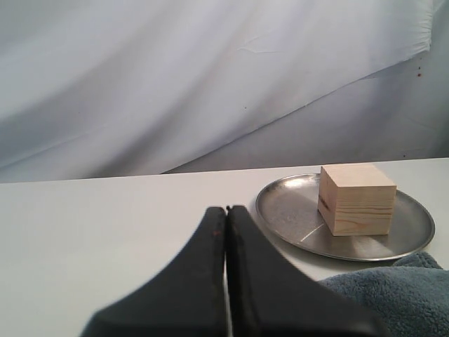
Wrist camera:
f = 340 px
Input: Which way should the camera turn, left or right, for the cube @ (357, 199) to still be visible after whatever is at the centre of the current view has left the frame?
Output: right
Input: Should a rope on the cube @ (357, 199) be pulled leftwards to centre it in the frame?
Output: yes
